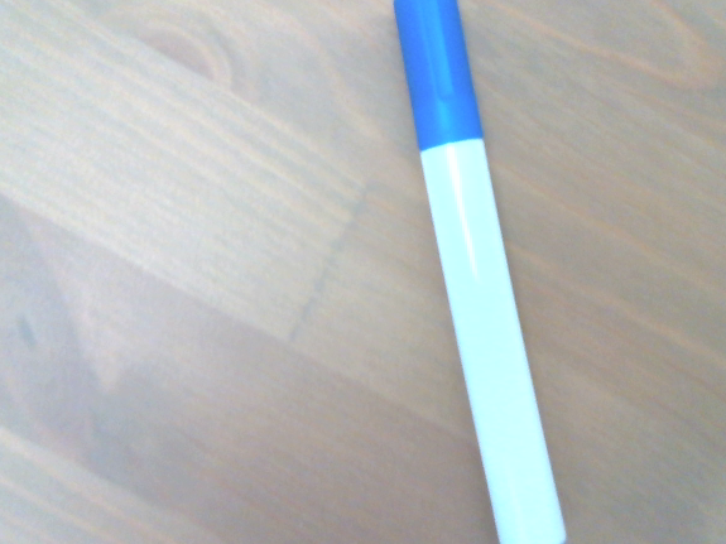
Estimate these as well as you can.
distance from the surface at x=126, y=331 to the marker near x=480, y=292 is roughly 0.082 m
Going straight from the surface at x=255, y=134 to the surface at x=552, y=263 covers 0.078 m.
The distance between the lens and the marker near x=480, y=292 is 0.170 m.
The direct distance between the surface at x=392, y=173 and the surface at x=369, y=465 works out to 0.070 m.
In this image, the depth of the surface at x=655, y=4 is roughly 0.188 m.
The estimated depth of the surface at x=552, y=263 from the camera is 0.187 m.
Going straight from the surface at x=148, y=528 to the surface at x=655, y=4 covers 0.174 m.
